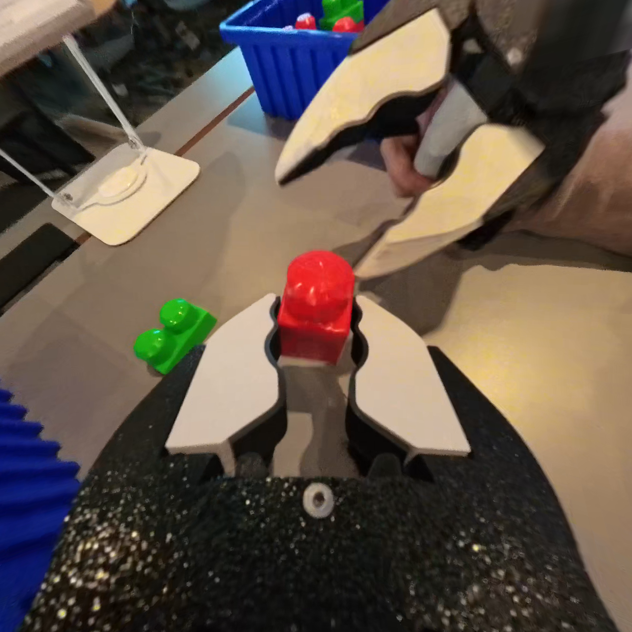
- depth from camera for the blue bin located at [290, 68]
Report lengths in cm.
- 32.3 centimeters.
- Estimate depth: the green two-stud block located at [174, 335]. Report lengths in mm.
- 235 millimeters.
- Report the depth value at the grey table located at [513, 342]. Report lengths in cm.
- 19.6 centimeters.
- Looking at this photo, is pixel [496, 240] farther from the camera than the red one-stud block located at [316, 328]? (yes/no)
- Yes.
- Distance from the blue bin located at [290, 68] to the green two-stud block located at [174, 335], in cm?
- 34.3 centimeters.
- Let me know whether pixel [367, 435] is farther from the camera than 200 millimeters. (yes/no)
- No.
